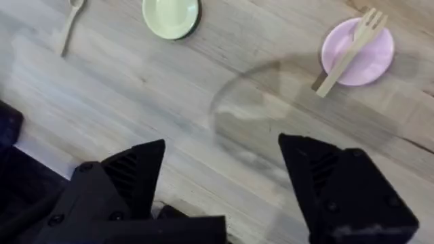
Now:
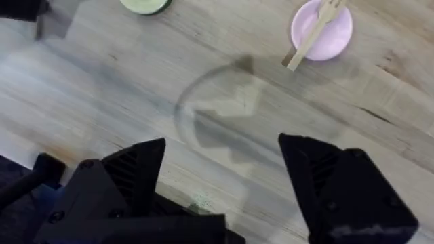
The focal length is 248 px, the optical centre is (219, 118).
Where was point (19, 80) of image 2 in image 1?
[61, 99]
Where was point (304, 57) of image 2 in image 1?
[336, 82]
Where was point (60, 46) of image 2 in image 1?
[95, 69]
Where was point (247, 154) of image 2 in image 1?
[273, 181]
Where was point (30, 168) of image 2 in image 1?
[69, 179]
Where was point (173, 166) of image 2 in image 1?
[196, 187]
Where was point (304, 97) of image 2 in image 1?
[336, 124]
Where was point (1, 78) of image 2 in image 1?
[47, 98]
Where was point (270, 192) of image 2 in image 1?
[296, 222]
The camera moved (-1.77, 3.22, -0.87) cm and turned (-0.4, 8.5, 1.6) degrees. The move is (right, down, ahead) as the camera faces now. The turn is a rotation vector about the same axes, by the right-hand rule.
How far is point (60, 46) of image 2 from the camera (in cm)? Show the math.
In image 1: (95, 69)
Lens distortion: small
Corrected for the turn = (95, 69) rotated by (0.4, -8.5, -1.6) degrees = (43, 67)
Parallax in y = 67 − 46 = 21 px
Pixels from centre = 67 − 118 = -51 px
Depth = (focal length × move down − pixels from centre × move ahead) / parallax = (248 × 3.22 − (-51) × (-0.87)) / 21 = (798.56 − 44.37) / 21 = 754.19 / 21 = 35.9 cm
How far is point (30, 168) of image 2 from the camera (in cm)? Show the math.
In image 1: (69, 179)
Lens distortion: small
Corrected for the turn = (69, 179) rotated by (0.4, -8.5, -1.6) degrees = (16, 189)
Parallax in y = 189 − 168 = 21 px
Pixels from centre = 189 − 118 = 71 px
Depth = (focal length × move down − pixels from centre × move ahead) / parallax = (248 × 3.22 − 71 × (-0.87)) / 21 = (798.56 − (-61.77)) / 21 = 860.33 / 21 = 41.0 cm
